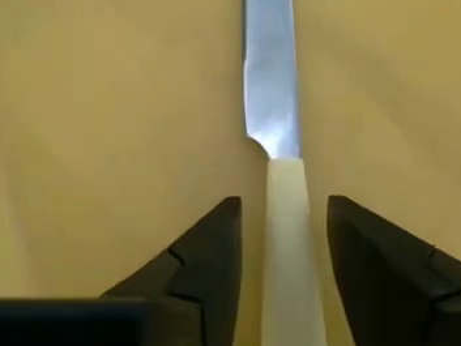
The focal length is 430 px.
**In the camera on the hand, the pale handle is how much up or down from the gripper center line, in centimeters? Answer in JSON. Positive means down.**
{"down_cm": 3.4}

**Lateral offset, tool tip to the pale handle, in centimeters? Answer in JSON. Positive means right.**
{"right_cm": 0.4}

